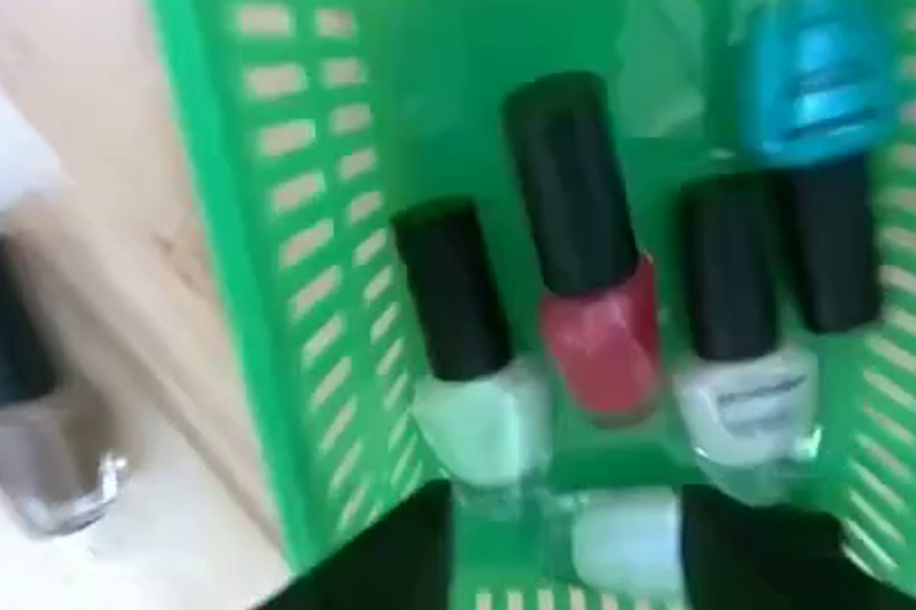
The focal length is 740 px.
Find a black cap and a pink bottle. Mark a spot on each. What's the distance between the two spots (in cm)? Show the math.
Black cap: pixel (567, 163), depth ≈ 11.5 cm
Pink bottle: pixel (597, 311), depth ≈ 12.4 cm
Difference across the image ≈ 2.3 cm
Depth difference = 12.4 - 11.5 = 0.9 cm
Distance = sqrt(difference across the image^2 + depth difference^2) = sqrt(2.3^2 + 0.9^2) = 2.5 cm
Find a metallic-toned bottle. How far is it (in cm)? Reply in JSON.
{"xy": [33, 426], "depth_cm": 14.5}
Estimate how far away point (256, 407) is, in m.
0.095
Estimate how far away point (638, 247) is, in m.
0.127
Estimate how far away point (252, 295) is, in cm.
8.8
